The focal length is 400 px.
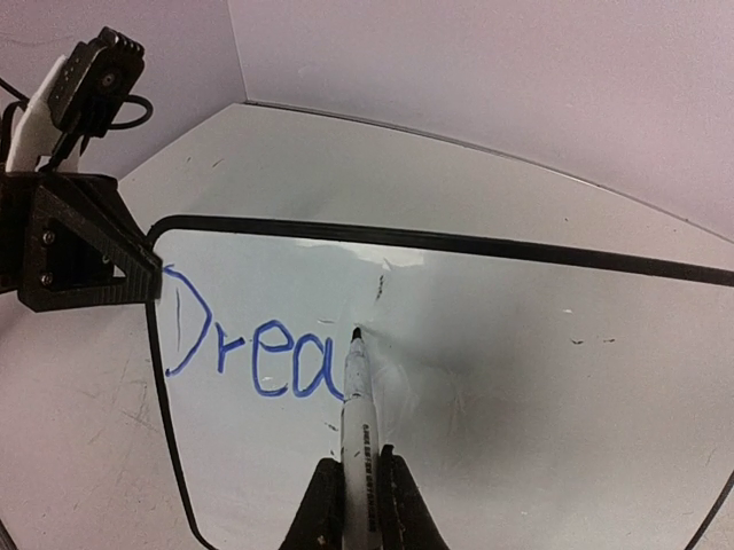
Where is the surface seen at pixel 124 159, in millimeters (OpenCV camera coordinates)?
(-409, -203, 589)

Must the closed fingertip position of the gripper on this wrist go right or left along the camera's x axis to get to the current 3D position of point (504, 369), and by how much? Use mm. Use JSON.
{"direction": "right", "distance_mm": 54}

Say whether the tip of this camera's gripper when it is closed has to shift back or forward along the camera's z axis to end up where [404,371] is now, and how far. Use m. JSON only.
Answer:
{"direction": "forward", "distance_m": 0.055}

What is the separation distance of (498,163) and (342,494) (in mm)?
521

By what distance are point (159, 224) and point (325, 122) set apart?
52.9cm

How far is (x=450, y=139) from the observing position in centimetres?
60.7

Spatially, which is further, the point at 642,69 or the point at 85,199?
the point at 642,69

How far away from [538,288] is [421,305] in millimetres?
44

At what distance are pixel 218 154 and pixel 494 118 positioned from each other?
43.2 centimetres

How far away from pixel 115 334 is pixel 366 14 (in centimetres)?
56.0

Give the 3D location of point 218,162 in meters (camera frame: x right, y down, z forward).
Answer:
(-0.215, -0.175, 0.566)

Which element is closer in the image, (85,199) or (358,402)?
(358,402)

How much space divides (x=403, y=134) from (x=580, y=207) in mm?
284

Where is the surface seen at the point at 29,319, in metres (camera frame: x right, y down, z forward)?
(-0.411, 0.054, 0.373)

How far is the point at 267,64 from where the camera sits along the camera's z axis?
27.19 inches

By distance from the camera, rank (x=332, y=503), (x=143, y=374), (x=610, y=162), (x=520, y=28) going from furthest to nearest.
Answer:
(x=610, y=162), (x=520, y=28), (x=143, y=374), (x=332, y=503)

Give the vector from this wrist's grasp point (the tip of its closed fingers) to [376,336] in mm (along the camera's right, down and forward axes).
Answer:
(5, -29, 53)

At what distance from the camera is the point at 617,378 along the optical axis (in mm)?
134

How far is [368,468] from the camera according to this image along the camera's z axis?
0.085m

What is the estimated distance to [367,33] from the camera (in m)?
0.544

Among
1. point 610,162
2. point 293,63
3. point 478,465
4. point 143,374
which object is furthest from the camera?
point 293,63

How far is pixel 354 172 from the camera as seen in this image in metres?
0.514

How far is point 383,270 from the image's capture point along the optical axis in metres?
0.141

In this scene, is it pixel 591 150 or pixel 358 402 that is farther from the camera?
pixel 591 150

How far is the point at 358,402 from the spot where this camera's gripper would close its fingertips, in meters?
0.022

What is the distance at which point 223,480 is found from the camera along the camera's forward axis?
17.8cm

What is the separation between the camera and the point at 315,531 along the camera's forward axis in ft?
0.198
